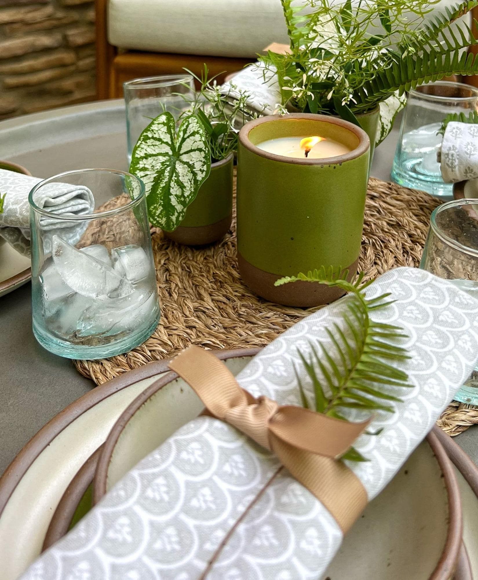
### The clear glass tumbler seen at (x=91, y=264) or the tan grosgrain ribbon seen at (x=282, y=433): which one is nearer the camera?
The tan grosgrain ribbon

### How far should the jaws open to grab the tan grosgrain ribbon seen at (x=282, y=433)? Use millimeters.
Approx. 24 millimeters

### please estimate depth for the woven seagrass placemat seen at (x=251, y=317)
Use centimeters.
Approx. 61.1 centimeters

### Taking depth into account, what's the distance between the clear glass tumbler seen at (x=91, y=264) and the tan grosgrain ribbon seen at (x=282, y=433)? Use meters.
Approx. 0.221 meters

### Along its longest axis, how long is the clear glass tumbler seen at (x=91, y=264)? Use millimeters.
Approx. 122 millimeters

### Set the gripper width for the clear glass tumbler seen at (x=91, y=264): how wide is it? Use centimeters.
Approx. 8.0 centimeters

